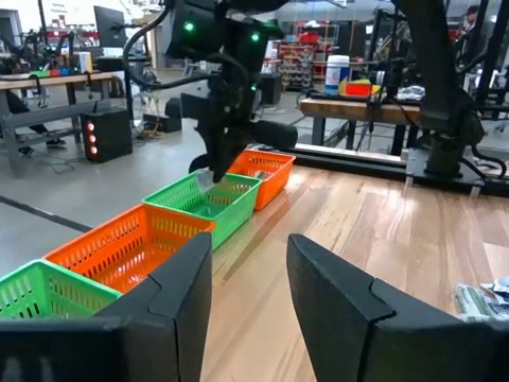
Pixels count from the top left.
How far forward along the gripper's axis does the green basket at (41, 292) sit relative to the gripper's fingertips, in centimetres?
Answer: 17.4 centimetres
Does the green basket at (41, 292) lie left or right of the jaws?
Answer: left
